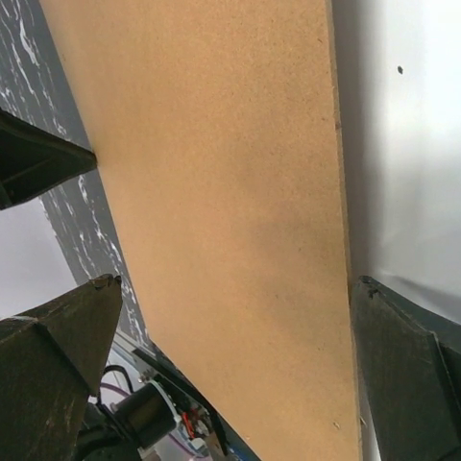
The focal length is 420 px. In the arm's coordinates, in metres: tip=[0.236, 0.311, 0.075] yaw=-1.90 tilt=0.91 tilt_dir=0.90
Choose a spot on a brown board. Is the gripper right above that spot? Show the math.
Brown board: pixel (201, 76)
Going straight down, the gripper lands at: (315, 239)
Error right in the picture ≈ -0.078 m
Error up in the picture ≈ 0.051 m
Picture right, in the arm's axes = (cos(yaw), sin(yaw)) = (cos(-1.90), sin(-1.90)) = (-0.323, -0.946)
Picture up, in the arm's axes = (-sin(yaw), cos(yaw)) = (0.946, -0.323)
Move = error right · picture right + error up · picture up = -0.078 · (-0.323, -0.946) + 0.051 · (0.946, -0.323) = (0.073, 0.057) m
Goal = tip + move = (0.236, 0.311) + (0.073, 0.057) = (0.309, 0.368) m
Length of the move = √(0.073² + 0.057²) = 0.093 m
Lined up (within 0.02 m)? 0.093 ≥ 0.02, so no
